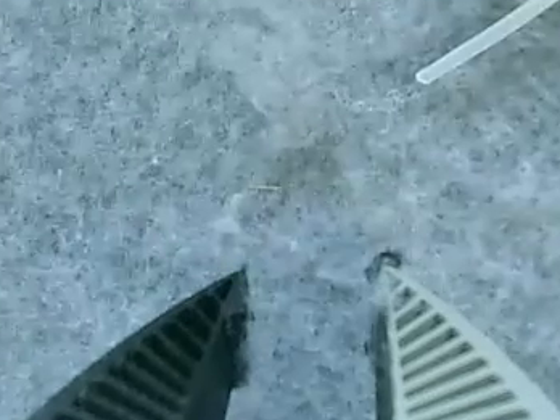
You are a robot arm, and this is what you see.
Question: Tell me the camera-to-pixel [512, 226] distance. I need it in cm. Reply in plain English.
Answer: Close to 13.2 cm.

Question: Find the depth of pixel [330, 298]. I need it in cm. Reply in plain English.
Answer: I'd estimate 14.3 cm.

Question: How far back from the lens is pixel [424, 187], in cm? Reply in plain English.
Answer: 13.7 cm.

